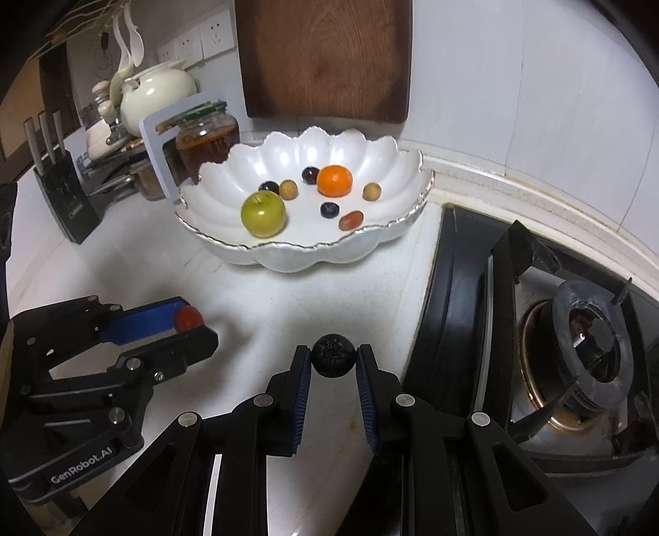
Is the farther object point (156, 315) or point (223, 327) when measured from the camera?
point (223, 327)

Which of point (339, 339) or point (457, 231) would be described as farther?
point (457, 231)

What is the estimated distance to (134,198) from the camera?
423 millimetres

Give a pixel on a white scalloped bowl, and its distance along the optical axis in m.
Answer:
(371, 248), 0.193 m

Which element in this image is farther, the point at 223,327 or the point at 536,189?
the point at 536,189

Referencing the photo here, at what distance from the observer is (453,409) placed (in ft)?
0.473

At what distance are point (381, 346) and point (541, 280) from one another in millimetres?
190

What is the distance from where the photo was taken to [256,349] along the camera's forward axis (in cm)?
18.9

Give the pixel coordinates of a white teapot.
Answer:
(159, 93)

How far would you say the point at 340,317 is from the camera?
0.205 m

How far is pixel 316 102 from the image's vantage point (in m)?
0.294

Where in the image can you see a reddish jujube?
(351, 219)

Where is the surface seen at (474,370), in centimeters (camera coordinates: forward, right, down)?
(16.0, 10.5, 6.5)

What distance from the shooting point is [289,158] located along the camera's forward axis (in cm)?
34.2

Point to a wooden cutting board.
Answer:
(325, 58)

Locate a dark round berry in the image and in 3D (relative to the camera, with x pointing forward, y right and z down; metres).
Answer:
(333,356), at (0.116, 0.000, 0.034)

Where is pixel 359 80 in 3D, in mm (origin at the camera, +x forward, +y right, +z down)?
(248, 34, -261)

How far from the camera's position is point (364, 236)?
170 mm

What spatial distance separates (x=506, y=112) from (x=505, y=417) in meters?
0.345

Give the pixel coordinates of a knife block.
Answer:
(66, 198)

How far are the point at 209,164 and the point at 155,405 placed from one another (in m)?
0.290

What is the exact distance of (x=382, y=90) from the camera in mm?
248

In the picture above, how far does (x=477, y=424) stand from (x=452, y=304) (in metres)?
0.155
